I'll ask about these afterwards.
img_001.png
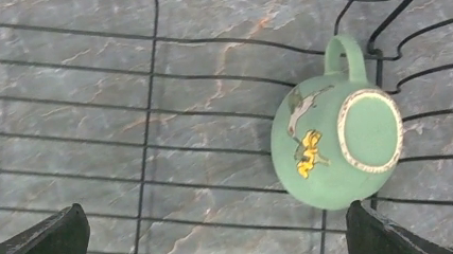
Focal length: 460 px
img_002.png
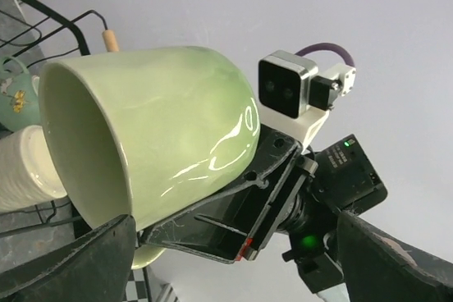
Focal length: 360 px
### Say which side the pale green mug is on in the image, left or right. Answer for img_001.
right

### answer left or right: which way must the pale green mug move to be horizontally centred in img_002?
right

